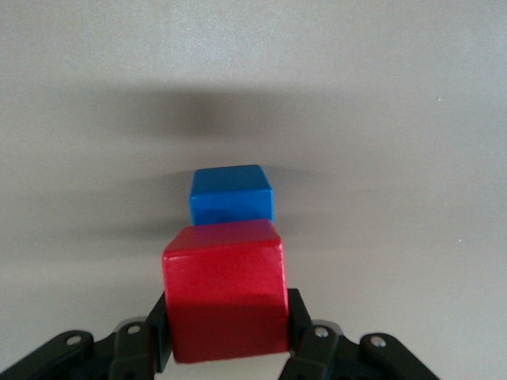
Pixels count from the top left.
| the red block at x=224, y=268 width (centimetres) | 5.0 |
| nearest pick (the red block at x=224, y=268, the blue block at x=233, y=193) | red block |
